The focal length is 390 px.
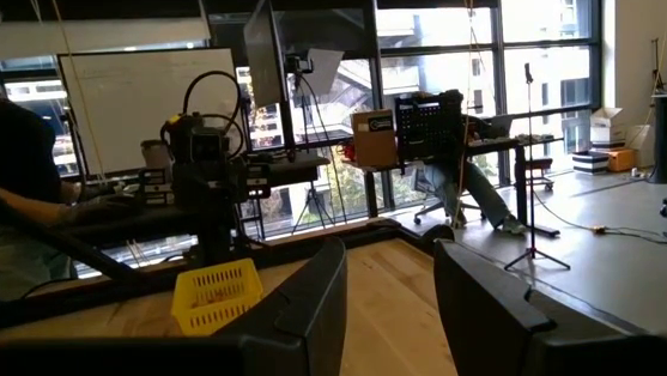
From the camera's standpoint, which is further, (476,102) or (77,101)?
(476,102)

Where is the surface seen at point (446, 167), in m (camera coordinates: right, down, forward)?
(0.914, -0.169, 3.091)

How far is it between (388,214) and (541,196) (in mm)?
1694

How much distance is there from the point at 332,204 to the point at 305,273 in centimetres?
372.4

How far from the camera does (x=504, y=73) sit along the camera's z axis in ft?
13.547

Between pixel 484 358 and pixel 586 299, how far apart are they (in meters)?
2.462

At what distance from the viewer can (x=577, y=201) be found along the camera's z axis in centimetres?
373.8

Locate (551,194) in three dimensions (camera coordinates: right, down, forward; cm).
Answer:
(239.6, 7.3, 409.7)

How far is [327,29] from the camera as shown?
3.640 m

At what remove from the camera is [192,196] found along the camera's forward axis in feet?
1.787

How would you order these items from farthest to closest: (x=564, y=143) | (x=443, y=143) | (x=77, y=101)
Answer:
(x=564, y=143), (x=77, y=101), (x=443, y=143)

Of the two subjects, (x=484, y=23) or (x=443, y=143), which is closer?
(x=443, y=143)

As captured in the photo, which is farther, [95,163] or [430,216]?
[430,216]

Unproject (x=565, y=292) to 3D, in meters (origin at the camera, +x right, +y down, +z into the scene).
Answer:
(1.338, 0.604, 2.134)

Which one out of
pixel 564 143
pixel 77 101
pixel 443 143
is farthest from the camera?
pixel 564 143

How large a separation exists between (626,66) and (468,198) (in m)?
2.617

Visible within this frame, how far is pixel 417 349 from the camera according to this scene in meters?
0.442

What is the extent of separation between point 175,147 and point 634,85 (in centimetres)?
540.1

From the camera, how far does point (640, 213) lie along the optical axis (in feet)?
10.372

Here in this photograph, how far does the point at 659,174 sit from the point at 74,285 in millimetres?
4967

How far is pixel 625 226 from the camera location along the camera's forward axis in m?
2.914

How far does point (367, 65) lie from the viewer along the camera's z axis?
3.751 metres

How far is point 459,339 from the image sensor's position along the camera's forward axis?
0.084 m
